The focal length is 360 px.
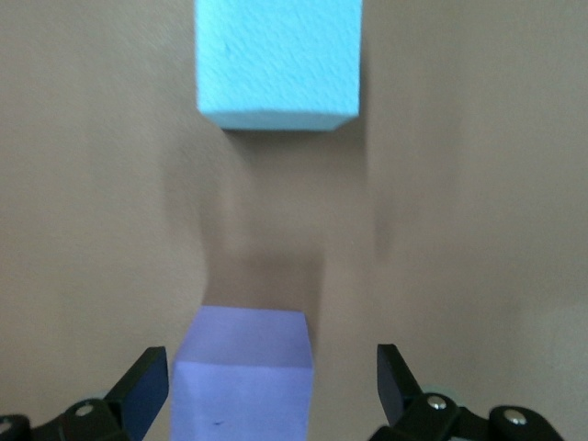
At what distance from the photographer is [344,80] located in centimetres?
12.7

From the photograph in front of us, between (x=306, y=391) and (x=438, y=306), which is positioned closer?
(x=306, y=391)

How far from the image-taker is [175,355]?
205 millimetres

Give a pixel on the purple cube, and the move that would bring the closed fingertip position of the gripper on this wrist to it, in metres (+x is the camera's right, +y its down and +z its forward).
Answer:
[241, 373], offset (-0.011, 0.000, -0.024)

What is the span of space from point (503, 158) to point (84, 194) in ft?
0.756

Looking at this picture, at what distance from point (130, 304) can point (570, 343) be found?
0.268 meters

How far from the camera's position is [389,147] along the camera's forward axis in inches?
7.60

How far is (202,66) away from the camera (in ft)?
0.403

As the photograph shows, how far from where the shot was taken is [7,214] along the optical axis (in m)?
0.187

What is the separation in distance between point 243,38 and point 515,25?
0.154m

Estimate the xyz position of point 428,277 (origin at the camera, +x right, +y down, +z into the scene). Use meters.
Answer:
(0.077, 0.032, 0.208)

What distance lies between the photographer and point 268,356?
0.150 metres

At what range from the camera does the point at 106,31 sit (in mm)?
175

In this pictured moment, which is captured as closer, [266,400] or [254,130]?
[266,400]

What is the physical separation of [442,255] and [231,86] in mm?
151

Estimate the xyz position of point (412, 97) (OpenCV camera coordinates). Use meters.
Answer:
(0.062, -0.066, 0.189)

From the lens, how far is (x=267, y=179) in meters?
0.192

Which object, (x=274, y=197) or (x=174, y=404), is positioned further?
(x=274, y=197)
